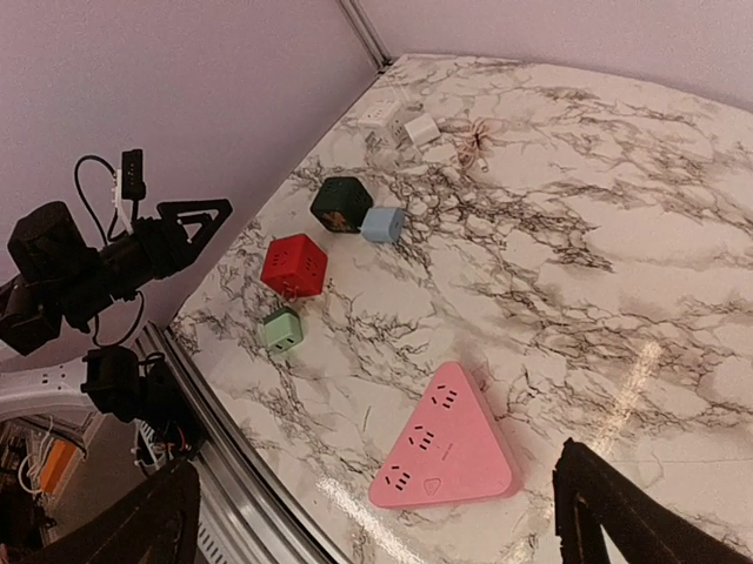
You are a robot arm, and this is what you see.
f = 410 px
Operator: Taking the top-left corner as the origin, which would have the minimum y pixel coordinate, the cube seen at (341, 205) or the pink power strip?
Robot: the cube
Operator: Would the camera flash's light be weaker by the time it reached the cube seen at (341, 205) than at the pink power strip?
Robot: yes
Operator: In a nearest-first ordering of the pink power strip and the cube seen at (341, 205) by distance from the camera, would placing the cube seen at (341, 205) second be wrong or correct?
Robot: correct
